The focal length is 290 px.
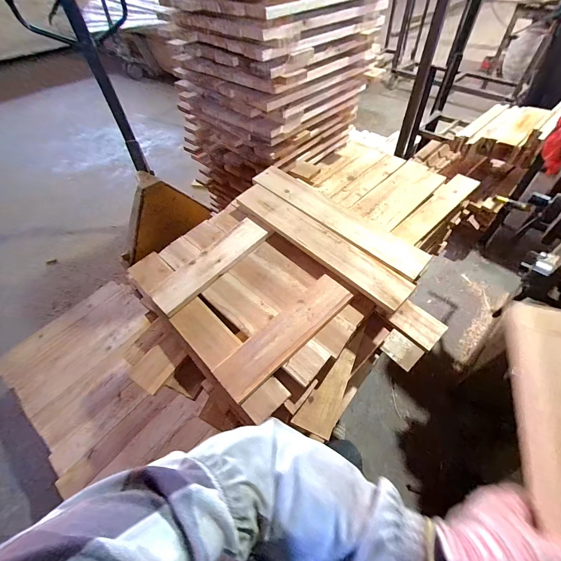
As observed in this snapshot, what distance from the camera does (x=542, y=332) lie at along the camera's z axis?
13.83 inches

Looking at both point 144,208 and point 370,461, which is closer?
point 370,461

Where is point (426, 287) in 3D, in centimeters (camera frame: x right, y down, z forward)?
(84.9, 3.9, 166.3)

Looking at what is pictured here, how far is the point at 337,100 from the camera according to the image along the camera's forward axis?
1.02 meters

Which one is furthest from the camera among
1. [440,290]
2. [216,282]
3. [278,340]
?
[440,290]

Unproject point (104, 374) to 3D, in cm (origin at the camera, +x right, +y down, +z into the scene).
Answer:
(-68.7, 36.9, 111.7)

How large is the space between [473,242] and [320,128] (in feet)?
4.75

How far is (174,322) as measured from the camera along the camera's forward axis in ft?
2.01

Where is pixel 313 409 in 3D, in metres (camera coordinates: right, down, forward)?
(0.067, 0.261, 0.580)

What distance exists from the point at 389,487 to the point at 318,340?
29.9 cm

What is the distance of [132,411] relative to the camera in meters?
1.00

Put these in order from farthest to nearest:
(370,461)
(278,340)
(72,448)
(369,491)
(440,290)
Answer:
(440,290) → (370,461) → (72,448) → (278,340) → (369,491)

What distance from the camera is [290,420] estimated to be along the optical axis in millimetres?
580

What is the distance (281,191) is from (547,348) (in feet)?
2.04

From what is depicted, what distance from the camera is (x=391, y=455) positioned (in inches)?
45.45

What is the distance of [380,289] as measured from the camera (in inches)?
23.57

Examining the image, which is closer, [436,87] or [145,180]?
[145,180]

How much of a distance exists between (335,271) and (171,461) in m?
0.47

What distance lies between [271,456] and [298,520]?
6.1 cm

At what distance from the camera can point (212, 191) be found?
1.37 metres

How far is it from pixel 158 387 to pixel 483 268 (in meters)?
1.85

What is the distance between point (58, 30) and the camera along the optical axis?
1.00 metres

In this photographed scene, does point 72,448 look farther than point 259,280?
Yes
